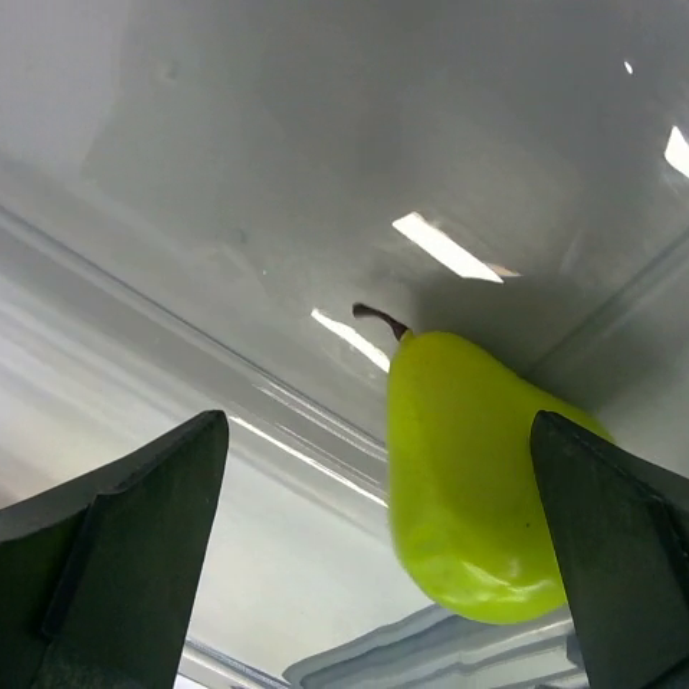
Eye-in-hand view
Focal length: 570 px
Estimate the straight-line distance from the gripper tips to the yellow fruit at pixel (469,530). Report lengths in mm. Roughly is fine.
37

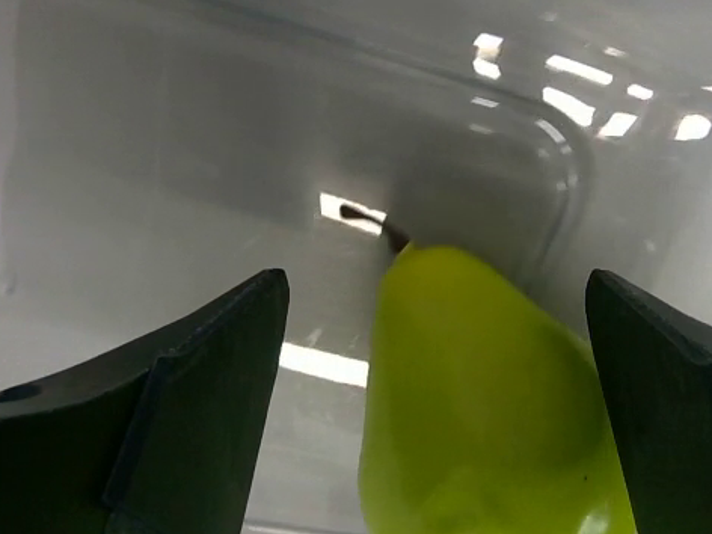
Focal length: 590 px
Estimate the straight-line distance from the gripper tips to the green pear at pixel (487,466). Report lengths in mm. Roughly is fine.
47

